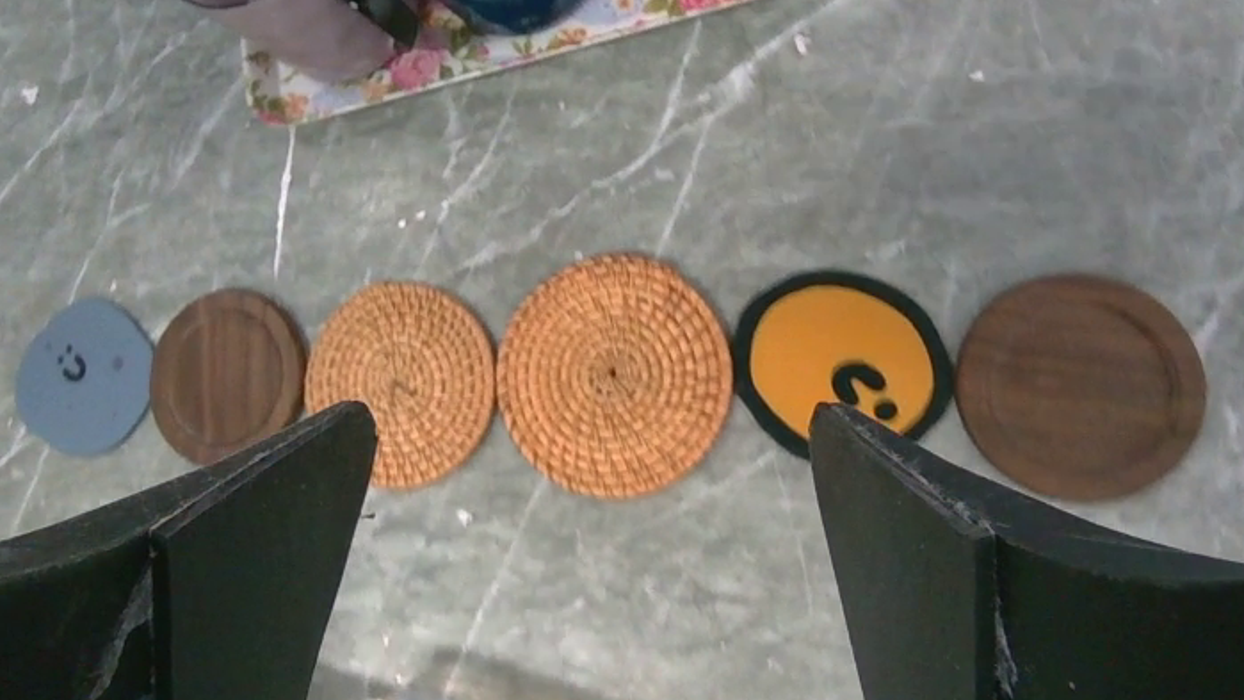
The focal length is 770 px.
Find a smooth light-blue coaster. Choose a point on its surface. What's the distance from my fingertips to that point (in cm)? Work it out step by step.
Where the fingertips would meet: at (589, 418), depth ≈ 14.9 cm
Smooth light-blue coaster: at (84, 367), depth ≈ 41.2 cm
Forward = object depth − fingertip depth = 41.2 − 14.9 = 26.3 cm
Right of the fingertips ≈ -28.2 cm
Down from the fingertips ≈ 0.7 cm
Total distance = √(forward² + right² + down²) = √(26.3² + (-28.2)² + 0.7²) = 38.6 cm
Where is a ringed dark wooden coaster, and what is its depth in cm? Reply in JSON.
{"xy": [1079, 364], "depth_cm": 30.4}
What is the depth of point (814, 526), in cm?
32.3
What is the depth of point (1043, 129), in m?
0.323
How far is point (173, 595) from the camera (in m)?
0.084
